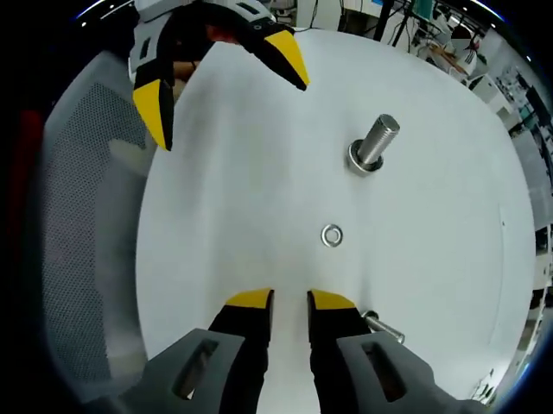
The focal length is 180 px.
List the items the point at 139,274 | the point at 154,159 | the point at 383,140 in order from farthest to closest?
the point at 154,159 > the point at 139,274 > the point at 383,140

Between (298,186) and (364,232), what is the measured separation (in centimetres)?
7.3

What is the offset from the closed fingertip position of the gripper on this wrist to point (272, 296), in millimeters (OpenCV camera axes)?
(-10, -12, -25)

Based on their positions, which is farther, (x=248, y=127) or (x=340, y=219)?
(x=248, y=127)

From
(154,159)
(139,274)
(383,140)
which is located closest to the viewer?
(383,140)

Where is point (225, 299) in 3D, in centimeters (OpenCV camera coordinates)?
(-4.9, 7.6, 14.0)

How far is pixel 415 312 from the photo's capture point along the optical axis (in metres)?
0.132

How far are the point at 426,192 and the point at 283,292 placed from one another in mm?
188

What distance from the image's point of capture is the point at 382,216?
157 mm

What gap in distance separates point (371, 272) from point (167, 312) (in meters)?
0.200

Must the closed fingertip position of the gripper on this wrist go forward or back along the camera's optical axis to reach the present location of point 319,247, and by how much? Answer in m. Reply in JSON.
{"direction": "forward", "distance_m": 0.026}

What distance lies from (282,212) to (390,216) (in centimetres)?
10.4

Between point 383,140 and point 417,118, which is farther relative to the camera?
point 417,118

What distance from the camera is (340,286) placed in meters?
0.142

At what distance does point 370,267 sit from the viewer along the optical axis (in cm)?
14.6

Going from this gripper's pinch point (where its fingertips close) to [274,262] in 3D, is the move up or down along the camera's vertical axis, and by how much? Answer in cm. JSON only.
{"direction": "up", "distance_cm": 1.9}

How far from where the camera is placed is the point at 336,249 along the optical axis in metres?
0.150

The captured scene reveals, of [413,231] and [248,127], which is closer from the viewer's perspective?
[413,231]

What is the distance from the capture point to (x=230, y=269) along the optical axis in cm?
14.7

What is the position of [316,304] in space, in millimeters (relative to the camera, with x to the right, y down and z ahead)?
(18, 49, 87)

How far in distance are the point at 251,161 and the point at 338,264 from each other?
0.124 metres

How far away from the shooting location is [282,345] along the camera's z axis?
0.425ft

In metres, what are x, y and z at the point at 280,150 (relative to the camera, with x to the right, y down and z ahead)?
(-0.002, -0.060, 0.174)

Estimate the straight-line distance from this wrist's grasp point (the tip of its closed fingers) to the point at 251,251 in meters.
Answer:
0.048

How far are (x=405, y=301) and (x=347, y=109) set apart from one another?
226mm

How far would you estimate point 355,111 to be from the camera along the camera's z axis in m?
0.189

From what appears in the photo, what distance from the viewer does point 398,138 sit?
18.1 cm
